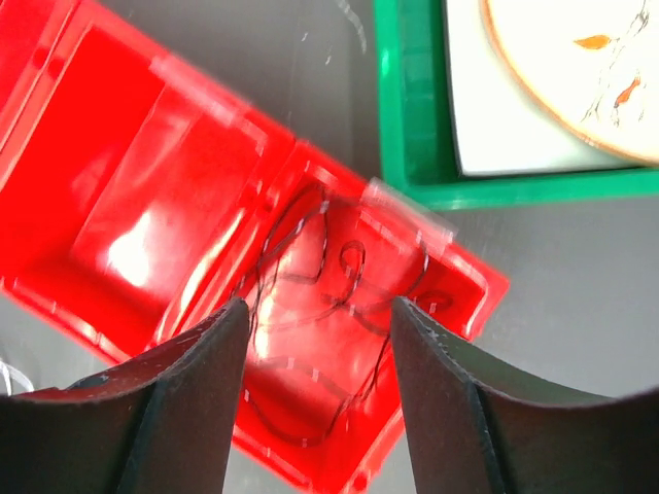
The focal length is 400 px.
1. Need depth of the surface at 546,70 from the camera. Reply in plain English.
Depth: 22.2 centimeters.
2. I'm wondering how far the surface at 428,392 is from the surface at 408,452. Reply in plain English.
Approximately 21.7 centimeters.
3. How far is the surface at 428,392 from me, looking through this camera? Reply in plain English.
It's roughly 9.7 centimeters from the lens.
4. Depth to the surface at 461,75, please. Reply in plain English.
I'd estimate 23.0 centimeters.
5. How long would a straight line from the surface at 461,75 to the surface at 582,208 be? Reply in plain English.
My estimate is 11.6 centimeters.
